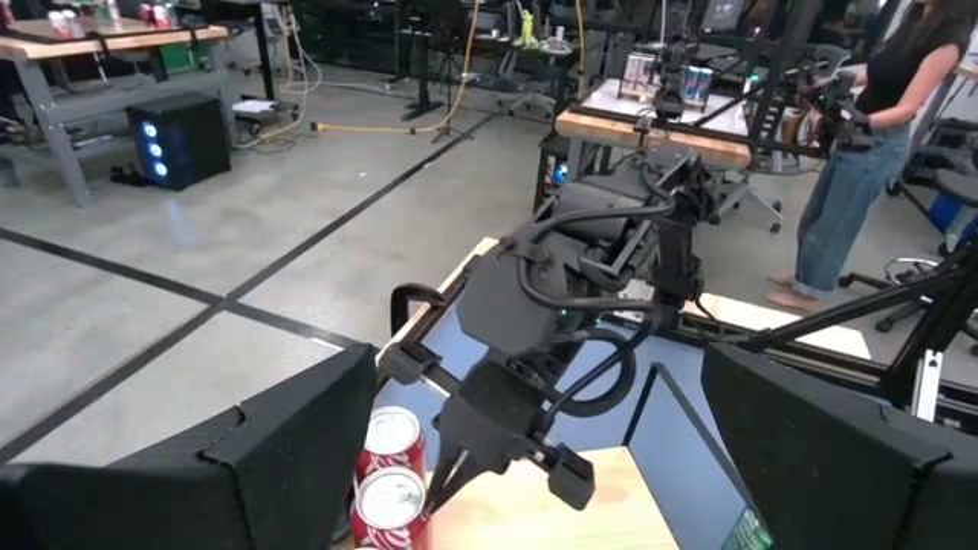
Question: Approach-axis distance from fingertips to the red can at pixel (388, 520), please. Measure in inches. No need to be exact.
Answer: 8 in

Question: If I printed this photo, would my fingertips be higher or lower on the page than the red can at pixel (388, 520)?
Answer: higher

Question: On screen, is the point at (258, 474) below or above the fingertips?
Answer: below

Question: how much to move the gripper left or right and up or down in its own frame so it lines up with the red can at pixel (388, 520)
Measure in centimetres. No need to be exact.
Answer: left: 9 cm, down: 24 cm

